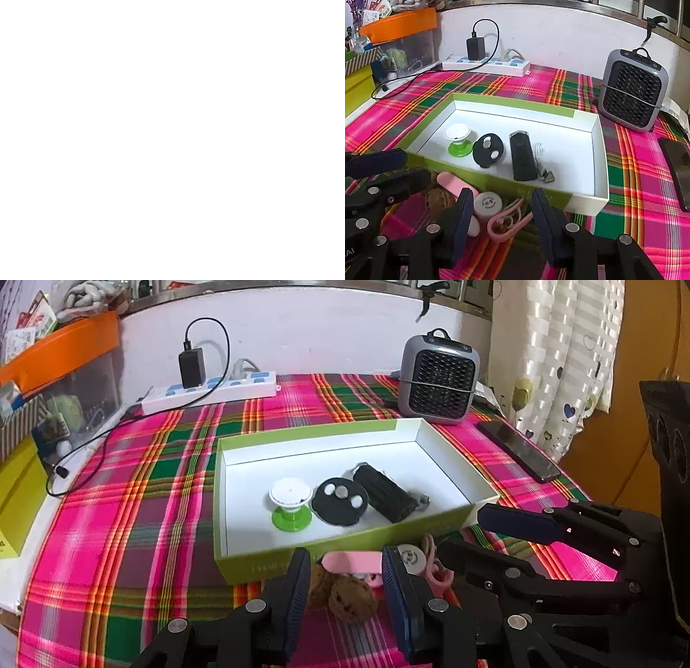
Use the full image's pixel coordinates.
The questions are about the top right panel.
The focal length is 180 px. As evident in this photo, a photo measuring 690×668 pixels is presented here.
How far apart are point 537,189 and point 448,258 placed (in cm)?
7.1

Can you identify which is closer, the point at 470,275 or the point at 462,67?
the point at 470,275

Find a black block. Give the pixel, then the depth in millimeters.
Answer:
[521,156], 207 millimeters

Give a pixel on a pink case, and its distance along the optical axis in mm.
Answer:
(454, 185), 171 mm

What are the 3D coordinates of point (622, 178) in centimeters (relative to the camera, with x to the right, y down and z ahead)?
(14.1, 4.9, 21.1)

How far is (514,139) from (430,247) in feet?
0.580

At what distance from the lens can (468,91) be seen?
378mm

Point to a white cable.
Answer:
[540, 163]

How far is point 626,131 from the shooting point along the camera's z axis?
29.3 cm

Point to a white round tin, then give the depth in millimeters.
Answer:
[487,203], 162 millimeters

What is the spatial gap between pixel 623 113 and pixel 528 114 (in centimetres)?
16.9

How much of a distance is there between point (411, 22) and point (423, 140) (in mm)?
414

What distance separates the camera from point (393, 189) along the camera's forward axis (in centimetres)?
9.1

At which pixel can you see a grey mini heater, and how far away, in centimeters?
(633, 94), 25.9 centimeters

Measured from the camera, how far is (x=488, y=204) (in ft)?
0.528

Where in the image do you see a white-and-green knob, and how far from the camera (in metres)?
(458, 139), 0.208 metres

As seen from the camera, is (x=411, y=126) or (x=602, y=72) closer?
(x=411, y=126)

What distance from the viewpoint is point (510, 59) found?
1.591 ft

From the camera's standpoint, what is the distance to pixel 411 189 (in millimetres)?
107

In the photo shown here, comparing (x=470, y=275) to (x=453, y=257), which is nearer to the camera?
(x=453, y=257)

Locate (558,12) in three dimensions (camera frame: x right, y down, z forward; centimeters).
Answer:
(12.3, -35.6, 41.6)

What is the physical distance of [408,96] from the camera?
367 millimetres

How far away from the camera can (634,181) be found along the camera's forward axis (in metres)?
0.207
